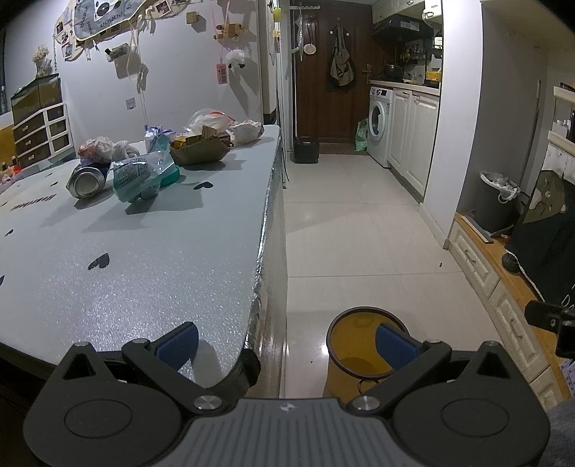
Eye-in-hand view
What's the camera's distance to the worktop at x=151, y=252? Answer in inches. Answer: I'd say 8.8 in.
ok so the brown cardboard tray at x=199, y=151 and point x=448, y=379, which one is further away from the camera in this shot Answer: My answer is the brown cardboard tray at x=199, y=151.
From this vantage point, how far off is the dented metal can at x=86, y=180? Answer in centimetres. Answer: 32.9 cm.
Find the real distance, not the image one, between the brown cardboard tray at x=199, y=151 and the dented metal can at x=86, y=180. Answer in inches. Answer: It comes to 7.8 in.
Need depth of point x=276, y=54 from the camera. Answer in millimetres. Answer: About 1218 mm from the camera.
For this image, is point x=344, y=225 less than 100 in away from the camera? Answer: yes
